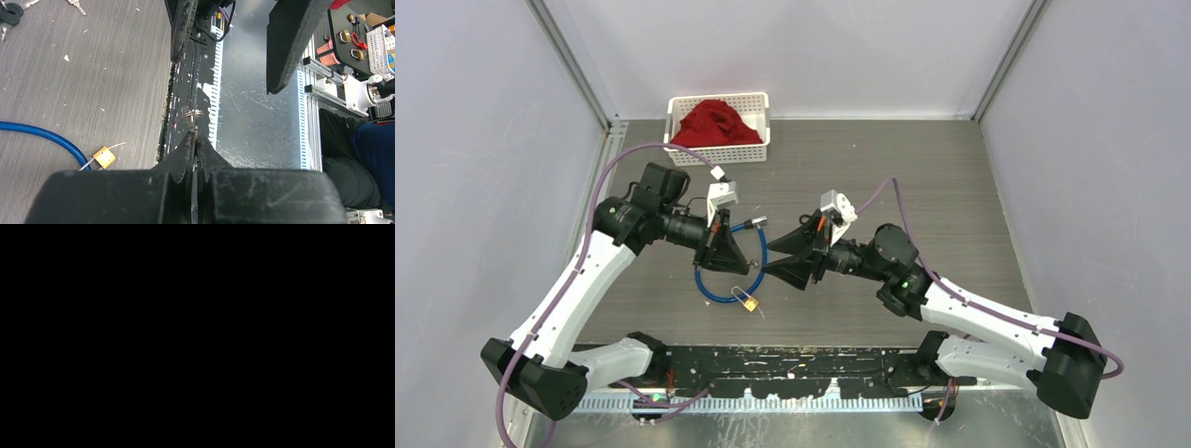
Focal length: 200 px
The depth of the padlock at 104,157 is 33.7cm.
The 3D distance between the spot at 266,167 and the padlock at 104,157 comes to 41.2cm.
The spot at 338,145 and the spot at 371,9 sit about 457.0cm from each other.
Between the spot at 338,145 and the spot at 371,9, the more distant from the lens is the spot at 371,9.
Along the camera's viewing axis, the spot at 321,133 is 86.5cm out.
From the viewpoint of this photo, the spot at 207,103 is 48.3cm away.
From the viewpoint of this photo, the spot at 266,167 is 54.9cm away.
